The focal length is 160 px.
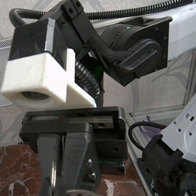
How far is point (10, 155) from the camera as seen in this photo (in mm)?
560

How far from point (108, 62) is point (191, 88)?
23.72 inches

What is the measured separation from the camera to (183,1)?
232mm

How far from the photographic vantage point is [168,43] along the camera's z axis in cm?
23.1

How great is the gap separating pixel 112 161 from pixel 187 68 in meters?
0.621

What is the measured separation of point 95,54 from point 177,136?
0.827 feet

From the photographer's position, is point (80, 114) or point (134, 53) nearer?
point (80, 114)

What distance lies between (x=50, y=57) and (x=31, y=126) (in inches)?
3.39

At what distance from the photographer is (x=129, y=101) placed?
0.712 meters

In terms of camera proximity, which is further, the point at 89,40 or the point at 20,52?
the point at 89,40

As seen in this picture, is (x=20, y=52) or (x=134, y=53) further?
(x=134, y=53)

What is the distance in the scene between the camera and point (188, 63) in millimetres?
684

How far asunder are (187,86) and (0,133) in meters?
0.788

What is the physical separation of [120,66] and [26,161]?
49.8 centimetres

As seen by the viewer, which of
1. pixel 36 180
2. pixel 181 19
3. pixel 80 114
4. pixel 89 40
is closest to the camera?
pixel 80 114

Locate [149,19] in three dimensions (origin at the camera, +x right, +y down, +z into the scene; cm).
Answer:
(5.9, -9.0, 22.2)

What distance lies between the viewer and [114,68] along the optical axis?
8.26 inches

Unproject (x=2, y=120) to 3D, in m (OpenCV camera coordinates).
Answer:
(-0.411, 0.093, 0.629)

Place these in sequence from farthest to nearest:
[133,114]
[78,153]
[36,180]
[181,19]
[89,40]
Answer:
[133,114] → [36,180] → [181,19] → [89,40] → [78,153]

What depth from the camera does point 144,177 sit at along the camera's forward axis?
0.497 m

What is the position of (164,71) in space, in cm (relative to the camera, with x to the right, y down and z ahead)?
(22.8, -9.1, 68.1)

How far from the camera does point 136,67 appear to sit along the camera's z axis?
8.07 inches

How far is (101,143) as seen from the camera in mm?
157
